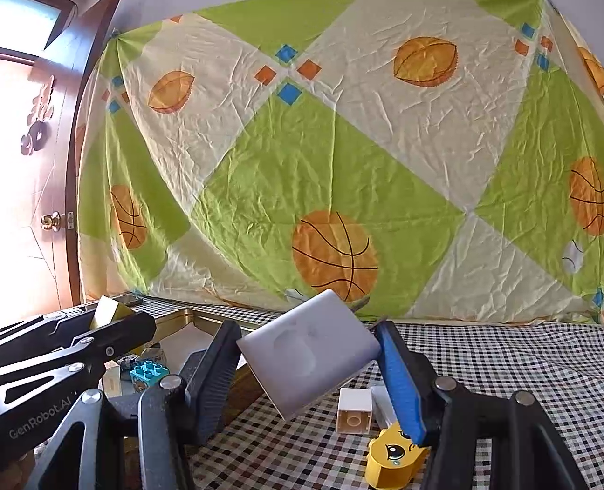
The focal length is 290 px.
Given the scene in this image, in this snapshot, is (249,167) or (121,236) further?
(121,236)

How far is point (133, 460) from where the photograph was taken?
0.134 metres

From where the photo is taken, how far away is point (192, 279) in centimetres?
60.5

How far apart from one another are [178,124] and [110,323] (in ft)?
1.836

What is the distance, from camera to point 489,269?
16.71 inches

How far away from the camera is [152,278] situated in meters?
0.614

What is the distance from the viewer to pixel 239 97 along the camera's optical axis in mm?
519

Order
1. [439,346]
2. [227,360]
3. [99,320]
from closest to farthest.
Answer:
[227,360], [99,320], [439,346]

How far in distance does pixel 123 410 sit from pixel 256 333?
2.32 inches

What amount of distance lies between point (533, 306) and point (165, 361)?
61.0cm

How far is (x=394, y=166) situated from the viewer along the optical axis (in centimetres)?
45.8

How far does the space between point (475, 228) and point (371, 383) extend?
31.3 centimetres

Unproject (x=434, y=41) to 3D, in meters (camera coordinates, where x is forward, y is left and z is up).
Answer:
(0.414, -0.257, 0.404)

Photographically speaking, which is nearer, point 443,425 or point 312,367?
point 443,425

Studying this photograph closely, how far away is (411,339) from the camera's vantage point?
425mm

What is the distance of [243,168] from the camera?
1.728 ft

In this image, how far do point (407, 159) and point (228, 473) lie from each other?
1.620 feet

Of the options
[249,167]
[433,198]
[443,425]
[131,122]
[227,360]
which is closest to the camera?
[443,425]

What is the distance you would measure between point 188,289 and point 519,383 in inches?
25.46

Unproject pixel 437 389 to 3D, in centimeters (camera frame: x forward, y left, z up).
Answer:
(6.9, -4.0, -4.2)

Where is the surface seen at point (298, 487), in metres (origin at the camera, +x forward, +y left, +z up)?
(0.158, 0.004, -0.182)

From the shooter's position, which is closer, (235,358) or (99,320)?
(235,358)

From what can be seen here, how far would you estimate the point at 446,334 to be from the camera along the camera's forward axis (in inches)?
17.03
